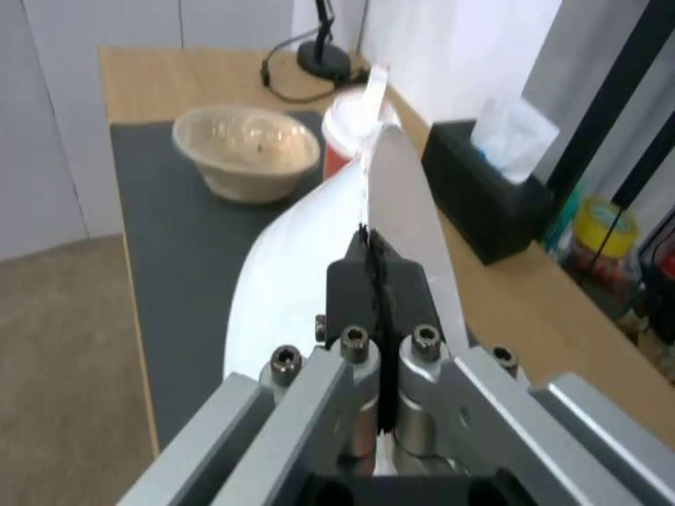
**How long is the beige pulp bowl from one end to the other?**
~20 centimeters

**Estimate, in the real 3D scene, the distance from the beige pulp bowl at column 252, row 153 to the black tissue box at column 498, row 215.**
~41 centimeters

